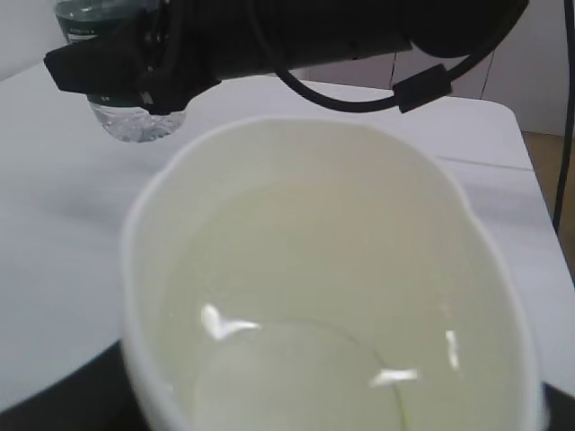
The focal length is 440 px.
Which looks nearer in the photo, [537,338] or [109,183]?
[537,338]

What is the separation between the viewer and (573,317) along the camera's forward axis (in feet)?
0.794

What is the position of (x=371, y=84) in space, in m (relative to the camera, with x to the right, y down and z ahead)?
(0.349, -0.484, 1.845)

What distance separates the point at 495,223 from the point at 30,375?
290mm

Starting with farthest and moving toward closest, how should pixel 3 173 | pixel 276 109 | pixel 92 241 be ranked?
pixel 276 109, pixel 3 173, pixel 92 241

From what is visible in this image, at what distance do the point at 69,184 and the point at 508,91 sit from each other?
6.100ft

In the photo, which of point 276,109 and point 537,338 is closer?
point 537,338

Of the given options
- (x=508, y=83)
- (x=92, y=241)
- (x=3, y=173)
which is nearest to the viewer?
(x=92, y=241)

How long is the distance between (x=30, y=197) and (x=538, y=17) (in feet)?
6.041

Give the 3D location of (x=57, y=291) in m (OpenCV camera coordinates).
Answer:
(-0.130, 0.051, 0.253)

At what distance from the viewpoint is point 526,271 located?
10.61 inches

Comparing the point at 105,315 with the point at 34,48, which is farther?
the point at 34,48

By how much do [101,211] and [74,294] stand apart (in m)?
0.077

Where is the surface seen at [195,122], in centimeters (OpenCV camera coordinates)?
(-8.9, -7.6, 42.7)

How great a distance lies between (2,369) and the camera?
21.3 centimetres

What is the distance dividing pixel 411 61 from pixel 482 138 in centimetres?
146.1

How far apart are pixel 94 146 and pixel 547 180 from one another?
1.648m

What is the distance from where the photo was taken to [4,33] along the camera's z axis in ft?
1.723

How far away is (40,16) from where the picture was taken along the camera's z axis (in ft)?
1.875

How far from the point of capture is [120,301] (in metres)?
0.248

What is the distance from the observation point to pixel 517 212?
31.8 cm

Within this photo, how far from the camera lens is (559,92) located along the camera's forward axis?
175.1 cm

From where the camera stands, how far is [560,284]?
262 mm
